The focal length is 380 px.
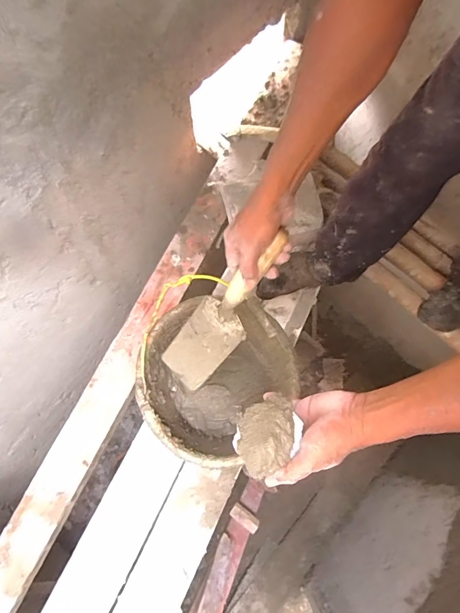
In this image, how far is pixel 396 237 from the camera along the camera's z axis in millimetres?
656

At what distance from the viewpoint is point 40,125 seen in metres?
0.601

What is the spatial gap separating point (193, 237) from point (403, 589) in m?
1.521

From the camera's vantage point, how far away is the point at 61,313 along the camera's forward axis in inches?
41.06

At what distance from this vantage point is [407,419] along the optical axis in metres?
0.387

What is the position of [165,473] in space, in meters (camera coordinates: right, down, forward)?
(-0.130, 0.334, 0.770)

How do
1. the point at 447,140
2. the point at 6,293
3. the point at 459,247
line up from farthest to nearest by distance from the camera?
the point at 459,247
the point at 6,293
the point at 447,140

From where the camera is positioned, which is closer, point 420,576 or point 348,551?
point 420,576

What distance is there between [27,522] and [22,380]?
18.25 inches

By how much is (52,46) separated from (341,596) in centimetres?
211.9

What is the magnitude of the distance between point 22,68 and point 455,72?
21.02 inches

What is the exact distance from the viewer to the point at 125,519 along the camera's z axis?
73.7 centimetres

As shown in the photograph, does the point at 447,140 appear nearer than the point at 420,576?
Yes

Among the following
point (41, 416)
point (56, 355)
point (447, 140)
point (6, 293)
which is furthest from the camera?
point (41, 416)

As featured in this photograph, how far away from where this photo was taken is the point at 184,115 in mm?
899

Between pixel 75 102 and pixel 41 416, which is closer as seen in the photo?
pixel 75 102

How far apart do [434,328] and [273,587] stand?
1868mm

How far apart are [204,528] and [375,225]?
63.1 centimetres

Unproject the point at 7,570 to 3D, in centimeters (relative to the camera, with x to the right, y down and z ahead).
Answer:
(-43.5, 51.5, 75.2)

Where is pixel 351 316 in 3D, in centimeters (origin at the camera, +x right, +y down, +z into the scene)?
(78.2, 6.3, 247.2)

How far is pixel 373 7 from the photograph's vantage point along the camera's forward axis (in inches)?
13.78

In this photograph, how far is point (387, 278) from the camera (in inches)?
37.95

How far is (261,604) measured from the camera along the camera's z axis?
79.01 inches
